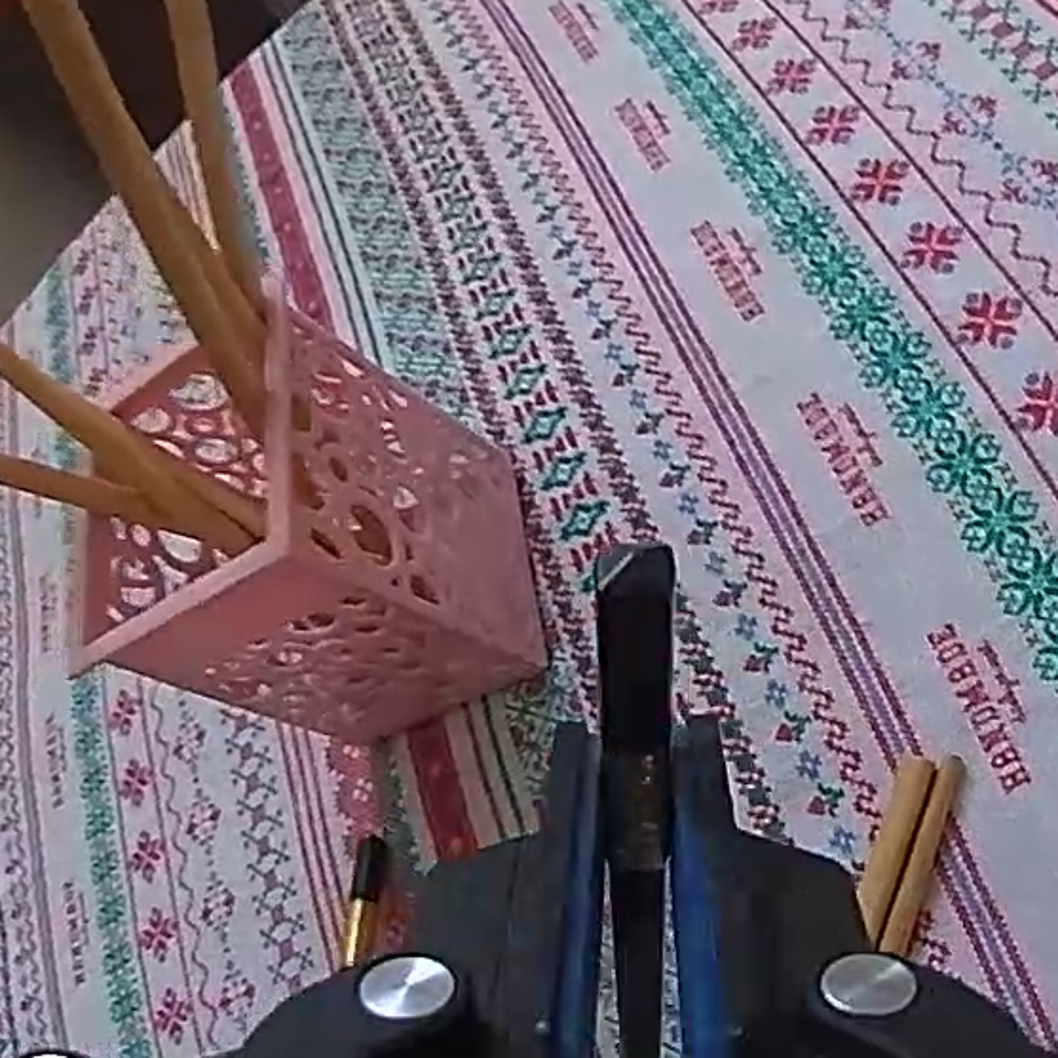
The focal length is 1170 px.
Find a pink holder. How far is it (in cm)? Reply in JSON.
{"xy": [377, 603], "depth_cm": 25.5}
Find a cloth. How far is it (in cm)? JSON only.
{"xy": [851, 234], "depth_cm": 30.6}
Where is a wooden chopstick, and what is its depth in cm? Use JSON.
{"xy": [916, 810], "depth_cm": 23.2}
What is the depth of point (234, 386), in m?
0.25
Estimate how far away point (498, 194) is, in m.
0.39
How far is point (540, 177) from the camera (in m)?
0.38
